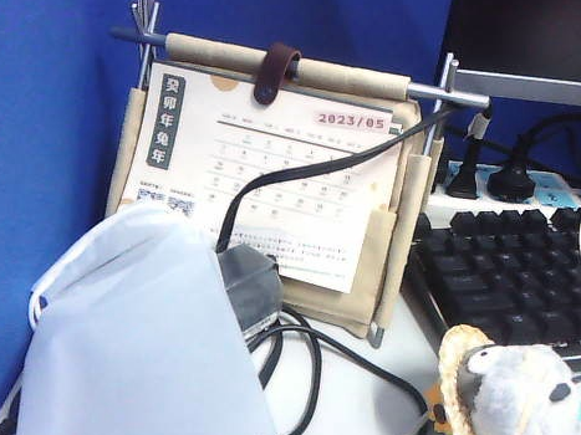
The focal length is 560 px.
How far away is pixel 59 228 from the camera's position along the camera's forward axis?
13.70 inches

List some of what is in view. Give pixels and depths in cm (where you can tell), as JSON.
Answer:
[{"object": "tan ruff", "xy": [463, 420], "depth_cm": 25.9}, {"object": "desk calendar", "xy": [275, 187]}, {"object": "white bag", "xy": [138, 374], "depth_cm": 24.5}]

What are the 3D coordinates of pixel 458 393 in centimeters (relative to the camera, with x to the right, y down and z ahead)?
(8.1, 8.5, 26.6)

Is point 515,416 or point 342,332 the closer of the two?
point 515,416

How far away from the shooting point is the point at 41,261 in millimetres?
328

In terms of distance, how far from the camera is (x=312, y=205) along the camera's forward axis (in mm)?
348

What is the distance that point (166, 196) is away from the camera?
371 millimetres

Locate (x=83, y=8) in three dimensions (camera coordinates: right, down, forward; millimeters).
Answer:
(-124, -126, 355)

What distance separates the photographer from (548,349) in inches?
10.69

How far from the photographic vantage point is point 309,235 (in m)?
0.349

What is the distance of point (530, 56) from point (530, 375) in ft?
0.752

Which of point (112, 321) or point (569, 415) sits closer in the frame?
point (569, 415)

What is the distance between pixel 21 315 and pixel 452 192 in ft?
1.067

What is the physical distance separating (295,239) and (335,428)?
11.4cm

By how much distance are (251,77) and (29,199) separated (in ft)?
0.477

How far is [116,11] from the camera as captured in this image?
41.1 cm

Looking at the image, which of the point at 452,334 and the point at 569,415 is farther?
the point at 452,334

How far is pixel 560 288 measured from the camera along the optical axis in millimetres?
358
